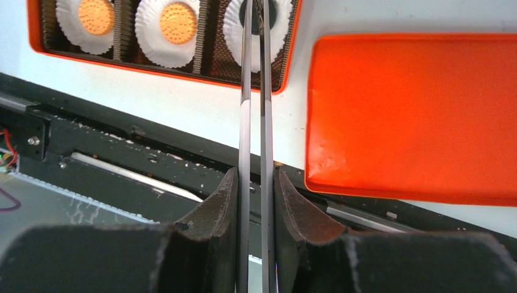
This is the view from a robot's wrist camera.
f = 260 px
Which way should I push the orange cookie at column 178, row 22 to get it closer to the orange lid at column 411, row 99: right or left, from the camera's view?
right

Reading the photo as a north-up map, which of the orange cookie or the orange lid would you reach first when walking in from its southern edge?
the orange lid

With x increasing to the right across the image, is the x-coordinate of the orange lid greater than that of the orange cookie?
yes

